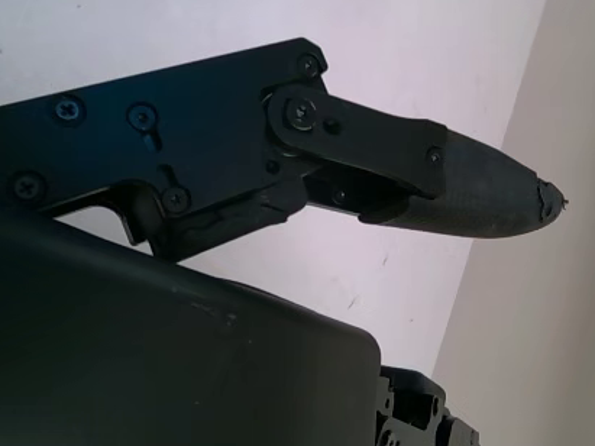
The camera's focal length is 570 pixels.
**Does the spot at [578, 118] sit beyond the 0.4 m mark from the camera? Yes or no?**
yes

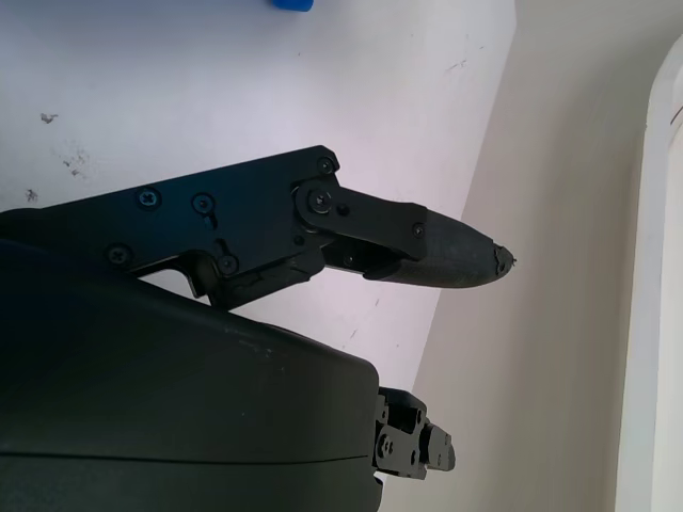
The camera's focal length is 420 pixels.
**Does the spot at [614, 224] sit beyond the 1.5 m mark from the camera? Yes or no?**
no

